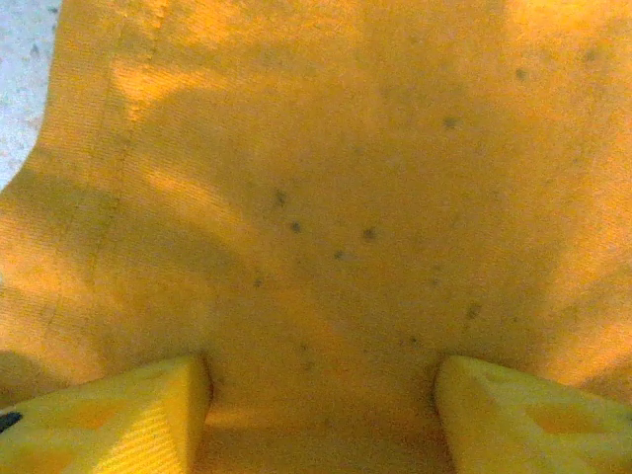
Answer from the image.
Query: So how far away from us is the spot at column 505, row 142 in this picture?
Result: ~7.5cm
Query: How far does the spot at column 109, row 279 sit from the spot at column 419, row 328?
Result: ~6.8cm
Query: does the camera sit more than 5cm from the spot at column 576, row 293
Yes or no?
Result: yes
